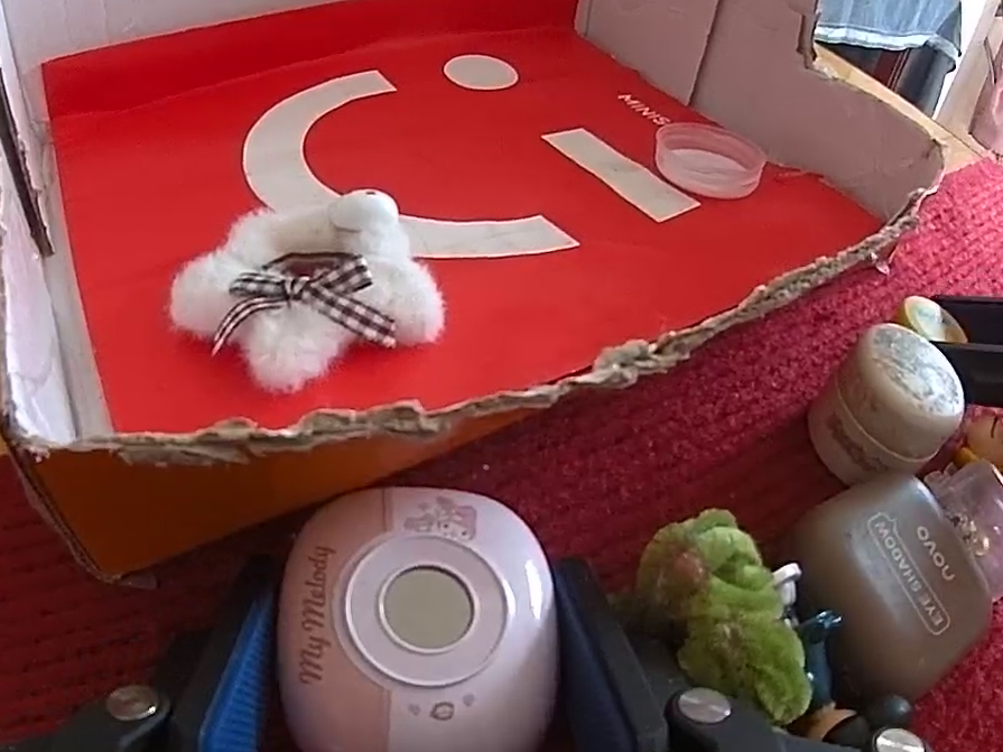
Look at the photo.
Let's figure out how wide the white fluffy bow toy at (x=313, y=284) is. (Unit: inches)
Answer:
about 2.2 inches
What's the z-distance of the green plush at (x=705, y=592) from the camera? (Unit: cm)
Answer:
about 9.8 centimeters
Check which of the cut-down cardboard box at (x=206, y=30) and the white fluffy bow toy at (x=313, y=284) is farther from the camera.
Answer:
the cut-down cardboard box
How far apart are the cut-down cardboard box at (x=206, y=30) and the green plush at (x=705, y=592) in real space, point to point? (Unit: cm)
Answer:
about 25.5 centimeters
